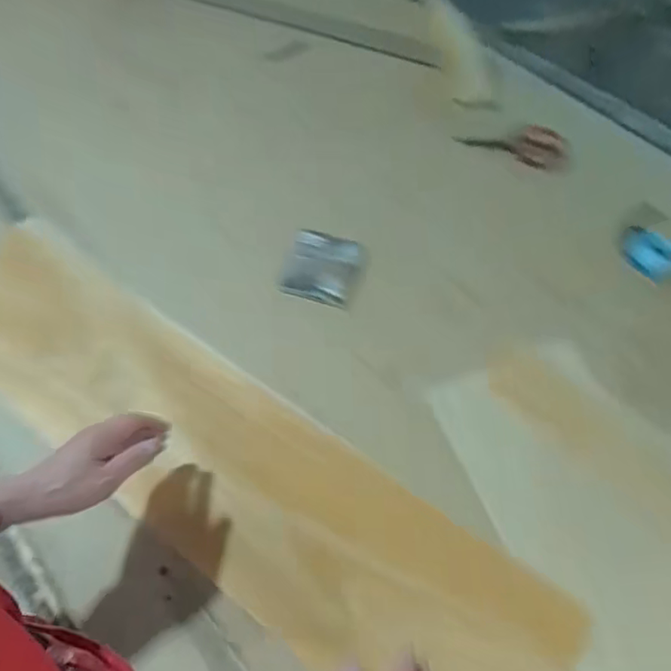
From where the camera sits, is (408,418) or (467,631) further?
(408,418)

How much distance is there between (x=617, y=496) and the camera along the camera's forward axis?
0.712 metres

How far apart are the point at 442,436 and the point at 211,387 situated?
0.337 m

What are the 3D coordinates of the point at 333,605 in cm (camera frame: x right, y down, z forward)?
(-0.2, 31.6, 63.4)

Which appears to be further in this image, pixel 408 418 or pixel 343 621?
pixel 408 418

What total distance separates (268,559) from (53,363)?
1.364 ft

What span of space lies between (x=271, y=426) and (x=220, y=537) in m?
0.149

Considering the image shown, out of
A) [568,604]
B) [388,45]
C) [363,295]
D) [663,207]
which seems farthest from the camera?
[388,45]

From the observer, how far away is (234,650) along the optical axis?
0.611 m

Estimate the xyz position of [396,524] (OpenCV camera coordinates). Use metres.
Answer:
(0.074, 0.231, 0.663)

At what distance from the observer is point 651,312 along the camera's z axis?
84.1cm

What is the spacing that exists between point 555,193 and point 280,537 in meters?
0.937

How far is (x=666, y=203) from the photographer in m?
1.146

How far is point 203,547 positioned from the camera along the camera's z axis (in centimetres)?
65.8

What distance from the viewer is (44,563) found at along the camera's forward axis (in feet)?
2.110

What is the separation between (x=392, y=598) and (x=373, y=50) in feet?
4.169

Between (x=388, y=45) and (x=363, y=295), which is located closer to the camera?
(x=363, y=295)

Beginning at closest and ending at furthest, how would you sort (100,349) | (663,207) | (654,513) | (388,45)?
(654,513)
(100,349)
(663,207)
(388,45)

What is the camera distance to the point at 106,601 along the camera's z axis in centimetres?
63.4

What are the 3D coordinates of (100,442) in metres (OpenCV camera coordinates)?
(-0.246, 0.112, 0.568)

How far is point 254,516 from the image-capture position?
2.192 feet

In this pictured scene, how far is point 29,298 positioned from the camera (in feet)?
2.703

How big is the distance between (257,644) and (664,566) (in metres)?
0.497
